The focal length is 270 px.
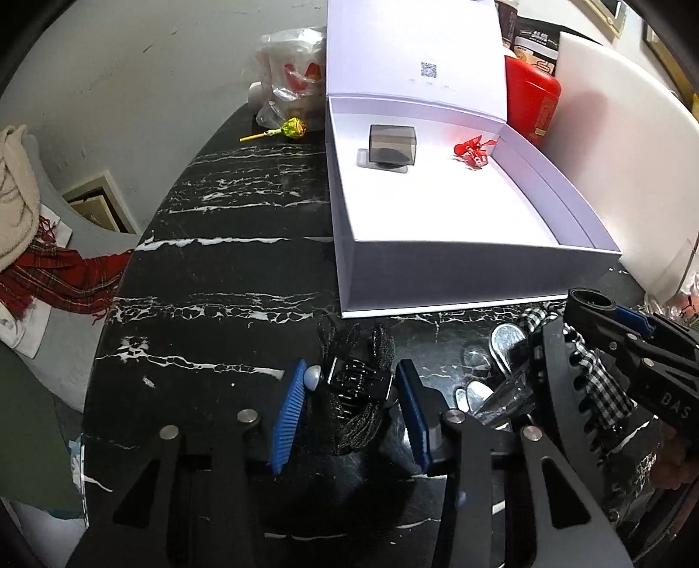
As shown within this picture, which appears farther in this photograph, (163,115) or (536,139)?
(163,115)

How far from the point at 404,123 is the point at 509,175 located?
142mm

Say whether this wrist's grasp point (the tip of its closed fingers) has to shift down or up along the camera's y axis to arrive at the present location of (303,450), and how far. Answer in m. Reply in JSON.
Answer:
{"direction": "down", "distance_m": 0.038}

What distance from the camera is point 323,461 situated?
10.8cm

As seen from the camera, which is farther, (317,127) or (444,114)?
(317,127)

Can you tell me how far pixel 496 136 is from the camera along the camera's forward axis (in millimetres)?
259

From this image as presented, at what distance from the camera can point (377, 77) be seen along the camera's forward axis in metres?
0.21

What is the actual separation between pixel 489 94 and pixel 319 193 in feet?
0.82

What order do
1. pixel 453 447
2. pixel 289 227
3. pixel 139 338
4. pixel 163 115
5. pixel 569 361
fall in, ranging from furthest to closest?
pixel 163 115
pixel 289 227
pixel 139 338
pixel 569 361
pixel 453 447

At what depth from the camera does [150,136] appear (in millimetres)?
404

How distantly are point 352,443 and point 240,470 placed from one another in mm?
62

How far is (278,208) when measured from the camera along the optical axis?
201mm

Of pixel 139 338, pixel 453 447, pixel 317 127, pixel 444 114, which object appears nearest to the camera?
pixel 453 447

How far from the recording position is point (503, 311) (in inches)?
6.29

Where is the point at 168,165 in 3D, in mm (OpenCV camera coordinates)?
(-430, -311, 478)

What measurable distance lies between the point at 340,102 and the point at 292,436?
0.29 metres

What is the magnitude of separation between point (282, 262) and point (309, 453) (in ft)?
0.38

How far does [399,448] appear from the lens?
113 millimetres

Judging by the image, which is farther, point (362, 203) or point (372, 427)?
point (362, 203)

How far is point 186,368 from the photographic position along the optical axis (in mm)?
127

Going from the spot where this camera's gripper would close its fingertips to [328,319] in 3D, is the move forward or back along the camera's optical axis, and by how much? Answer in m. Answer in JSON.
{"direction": "forward", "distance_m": 0.019}

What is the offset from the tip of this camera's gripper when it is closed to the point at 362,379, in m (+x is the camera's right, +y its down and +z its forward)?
(0.007, 0.002, -0.017)

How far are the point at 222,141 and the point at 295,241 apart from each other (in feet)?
0.75

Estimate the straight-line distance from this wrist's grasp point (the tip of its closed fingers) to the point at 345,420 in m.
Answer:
0.03

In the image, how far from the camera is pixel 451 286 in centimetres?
13.9

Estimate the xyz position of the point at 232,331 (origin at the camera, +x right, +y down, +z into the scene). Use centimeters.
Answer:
(-6.6, 2.1, 14.2)

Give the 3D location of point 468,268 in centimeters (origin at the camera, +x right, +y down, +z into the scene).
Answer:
(6.0, -1.4, 12.5)
